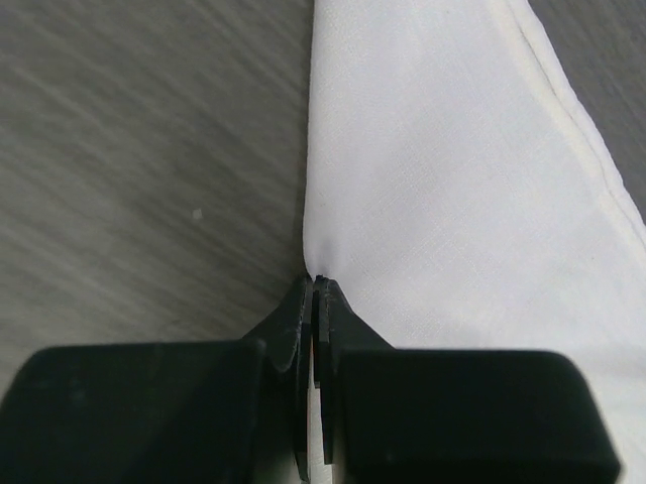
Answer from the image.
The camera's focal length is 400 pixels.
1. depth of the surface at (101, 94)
About 4.6 inches from the camera.
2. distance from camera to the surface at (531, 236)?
Looks like 6.9 inches.
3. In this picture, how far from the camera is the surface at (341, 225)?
Roughly 5.7 inches from the viewpoint.
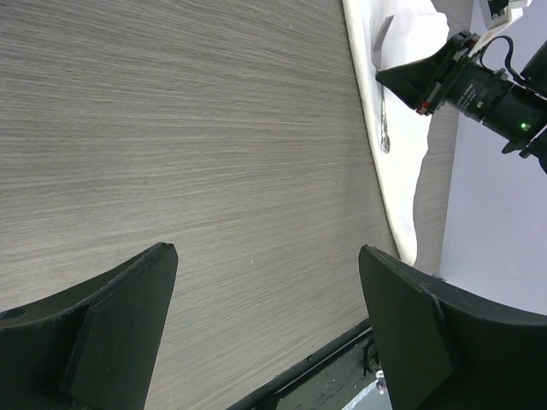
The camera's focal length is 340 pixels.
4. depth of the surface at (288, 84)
About 14.9 inches from the camera.
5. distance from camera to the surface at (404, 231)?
Looks like 24.7 inches.
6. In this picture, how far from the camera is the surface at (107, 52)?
Roughly 9.7 inches from the viewpoint.
